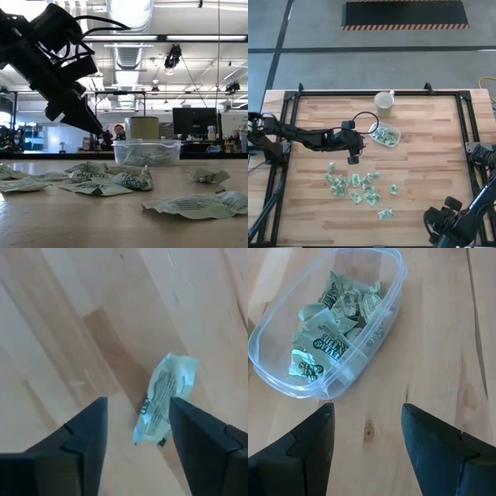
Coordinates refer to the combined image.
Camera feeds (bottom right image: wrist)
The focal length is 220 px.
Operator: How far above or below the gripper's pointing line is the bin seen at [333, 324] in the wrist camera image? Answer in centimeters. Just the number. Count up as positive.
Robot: +3.2
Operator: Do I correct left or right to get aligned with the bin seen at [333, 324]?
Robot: left
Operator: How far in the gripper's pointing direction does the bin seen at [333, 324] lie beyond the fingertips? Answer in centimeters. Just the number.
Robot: 8.1
